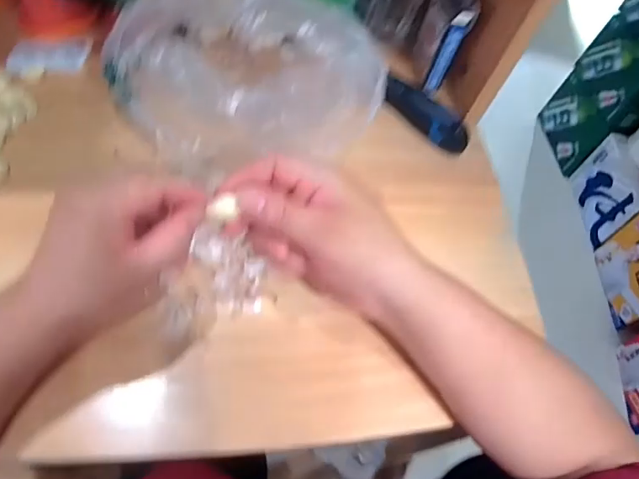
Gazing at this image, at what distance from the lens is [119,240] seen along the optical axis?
250 mm

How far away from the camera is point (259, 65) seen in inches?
17.96

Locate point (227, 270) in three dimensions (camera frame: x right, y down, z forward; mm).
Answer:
(-65, 21, 361)

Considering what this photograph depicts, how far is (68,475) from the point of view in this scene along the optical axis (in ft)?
2.762

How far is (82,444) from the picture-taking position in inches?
11.29

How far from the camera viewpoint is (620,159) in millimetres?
1326

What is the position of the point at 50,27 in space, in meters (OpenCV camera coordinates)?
(-0.265, -0.214, 0.429)

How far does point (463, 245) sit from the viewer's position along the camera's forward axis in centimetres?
41.4

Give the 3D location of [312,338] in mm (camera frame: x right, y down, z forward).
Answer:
(-5, 68, 350)

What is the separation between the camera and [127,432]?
294mm

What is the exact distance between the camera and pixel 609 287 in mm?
1354

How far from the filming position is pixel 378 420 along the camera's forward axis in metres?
0.332
